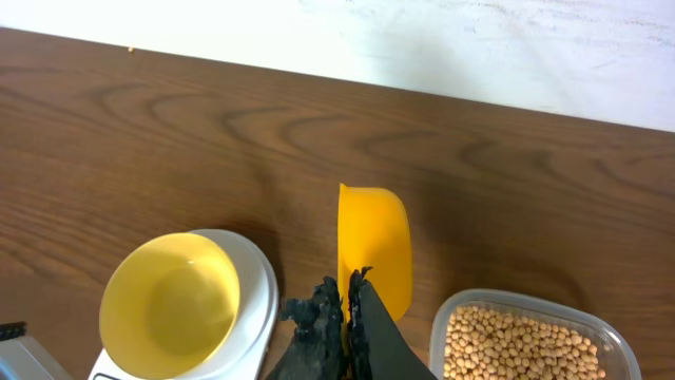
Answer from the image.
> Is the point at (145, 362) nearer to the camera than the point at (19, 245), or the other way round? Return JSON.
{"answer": "point at (145, 362)"}
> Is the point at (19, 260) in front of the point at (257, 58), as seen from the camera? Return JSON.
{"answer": true}
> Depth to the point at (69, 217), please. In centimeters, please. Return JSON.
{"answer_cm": 41}
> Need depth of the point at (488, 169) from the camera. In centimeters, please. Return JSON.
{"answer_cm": 44}
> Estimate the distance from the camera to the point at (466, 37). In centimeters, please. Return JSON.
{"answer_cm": 40}
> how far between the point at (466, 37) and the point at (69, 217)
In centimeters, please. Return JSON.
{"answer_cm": 52}
